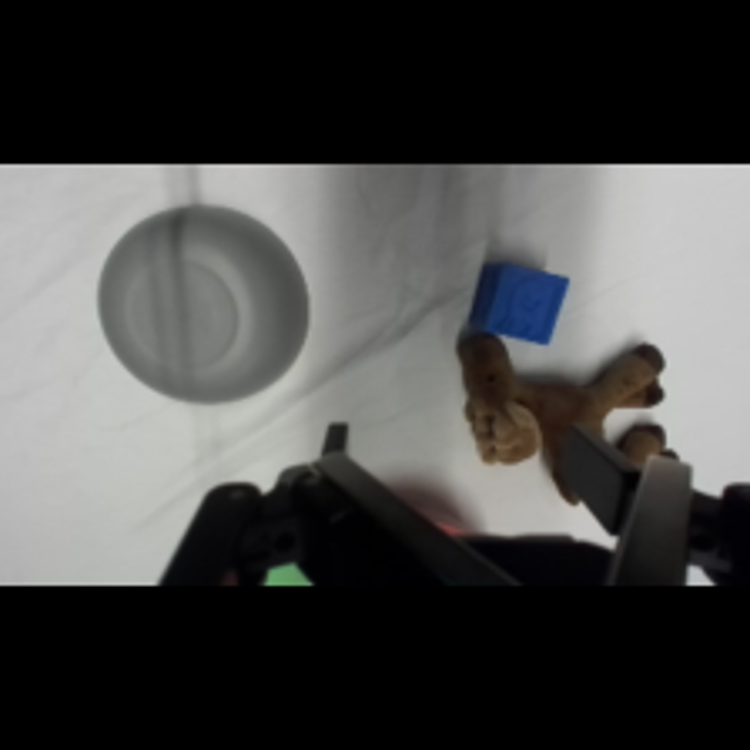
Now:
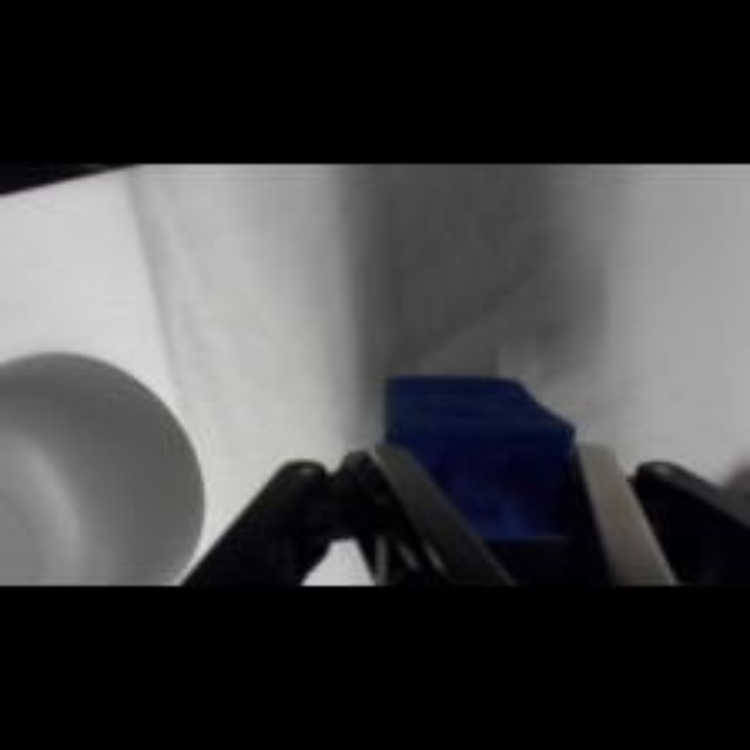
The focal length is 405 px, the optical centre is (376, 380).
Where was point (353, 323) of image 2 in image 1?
[429, 219]
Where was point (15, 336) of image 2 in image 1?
[189, 189]
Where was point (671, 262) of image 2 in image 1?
[614, 214]
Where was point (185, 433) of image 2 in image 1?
[304, 278]
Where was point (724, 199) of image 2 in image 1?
[647, 182]
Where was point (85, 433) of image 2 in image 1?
[259, 259]
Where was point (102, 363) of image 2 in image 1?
[254, 219]
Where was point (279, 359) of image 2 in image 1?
[378, 236]
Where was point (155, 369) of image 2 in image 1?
[291, 230]
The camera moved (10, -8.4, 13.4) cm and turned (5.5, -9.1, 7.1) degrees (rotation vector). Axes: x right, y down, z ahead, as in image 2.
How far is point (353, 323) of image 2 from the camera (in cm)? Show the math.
Match in image 1: (429, 219)
Lens distortion: small
With the camera's turn undone = (429, 219) rotated by (-5.5, 9.1, -7.1) degrees = (475, 249)
Parallax in x = 475 − 353 = 122 px
Pixels from centre = 475 − 376 = 99 px
Depth = (focal length × move right − pixels from centre × move ahead) ÷ parallax = (405 × 10 − 99 × 13.4) ÷ 122 = (4050 − 1326.6) ÷ 122 = 2723.4 ÷ 122 = 22.3 cm
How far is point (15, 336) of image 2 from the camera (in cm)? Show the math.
Match in image 1: (189, 189)
Lens distortion: small
With the camera's turn undone = (189, 189) rotated by (-5.5, 9.1, -7.1) degrees = (250, 262)
Parallax in x = 250 − 15 = 235 px
Pixels from centre = 250 − 376 = -126 px
Depth = (focal length × move right − pixels from centre × move ahead) ÷ parallax = (405 × 10 − (-126) × 13.4) ÷ 235 = (4050 − (-1688.4)) ÷ 235 = 5738.4 ÷ 235 = 24.4 cm
